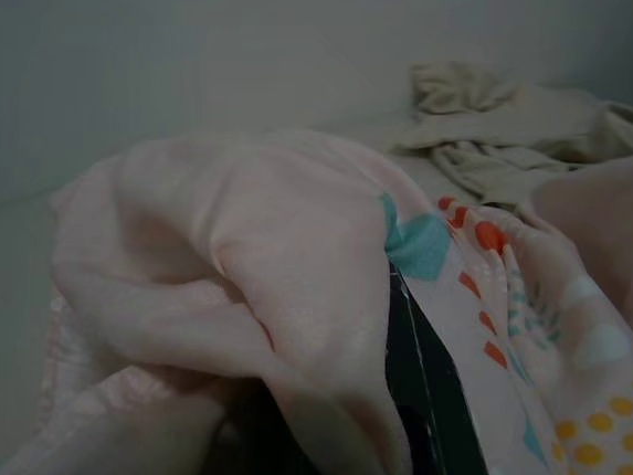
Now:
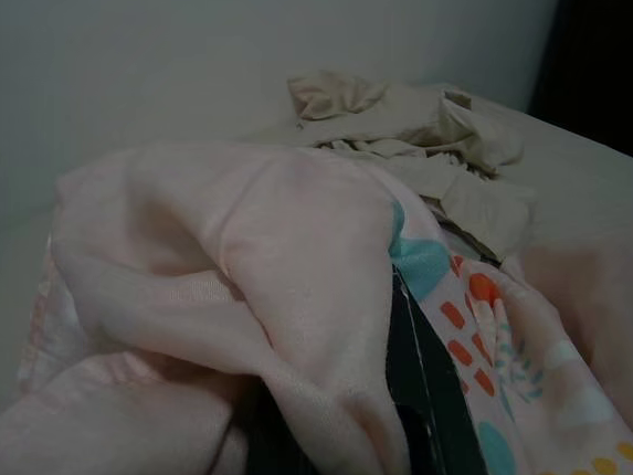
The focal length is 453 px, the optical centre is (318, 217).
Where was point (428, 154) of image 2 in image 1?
[570, 169]
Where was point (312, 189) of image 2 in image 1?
moved
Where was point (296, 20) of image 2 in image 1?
[435, 0]
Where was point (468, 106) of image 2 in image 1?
[632, 121]
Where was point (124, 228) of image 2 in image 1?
moved
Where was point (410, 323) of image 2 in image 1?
on the gripper
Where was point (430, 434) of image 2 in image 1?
on the gripper
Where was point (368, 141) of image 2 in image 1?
[498, 147]
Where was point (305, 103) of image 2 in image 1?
[425, 94]
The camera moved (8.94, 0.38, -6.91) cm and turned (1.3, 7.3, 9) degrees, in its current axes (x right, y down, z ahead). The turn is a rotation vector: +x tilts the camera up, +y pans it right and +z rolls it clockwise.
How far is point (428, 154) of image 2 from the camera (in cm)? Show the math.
Match in image 1: (570, 169)
Lens distortion: small
Without the rotation = (570, 169) rotated by (-1.3, -7.3, -9) degrees = (490, 150)
Parallax in x = 490 − 428 = 62 px
Pixels from centre = 490 − 318 = 172 px
Depth = (focal length × move right − pixels from centre × move ahead) / parallax = (453 × 8.94 − 172 × (-6.91)) / 62 = (4049.82 − (-1188.52)) / 62 = 5238.34 / 62 = 84.5 cm
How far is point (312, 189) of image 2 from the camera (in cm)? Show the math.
Match in image 1: it moved, so can't triangulate
Depth by eye ≈ 9.1 cm
